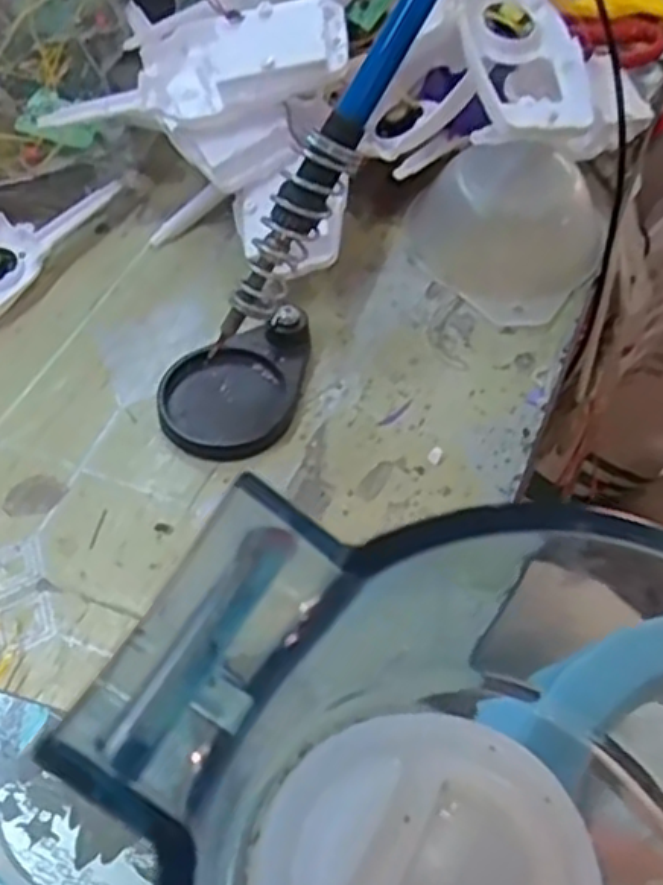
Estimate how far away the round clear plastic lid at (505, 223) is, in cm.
48.2
